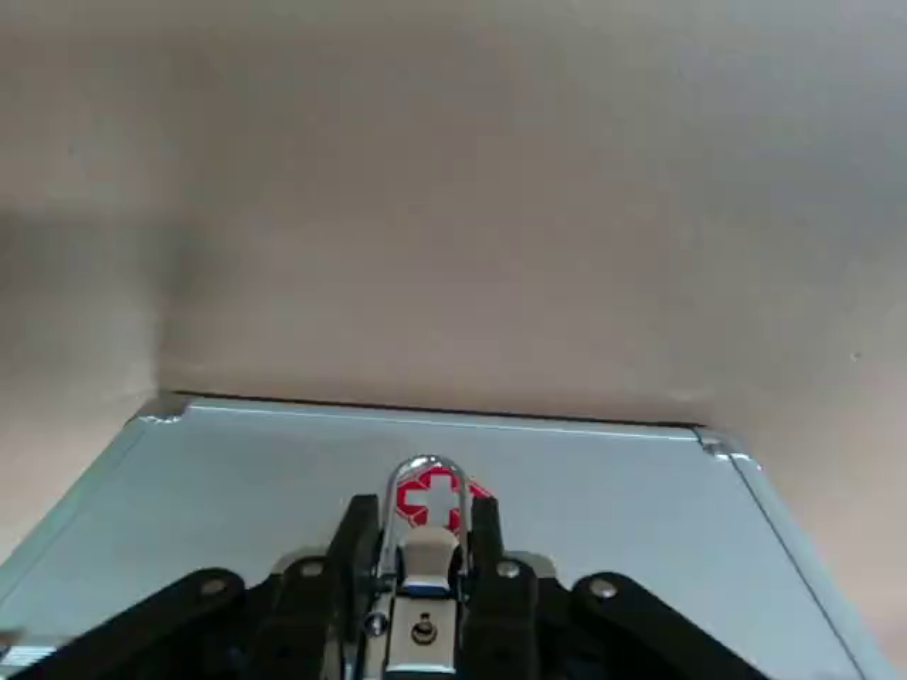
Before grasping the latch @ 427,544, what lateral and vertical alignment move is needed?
right by 0.0 cm / down by 0.3 cm
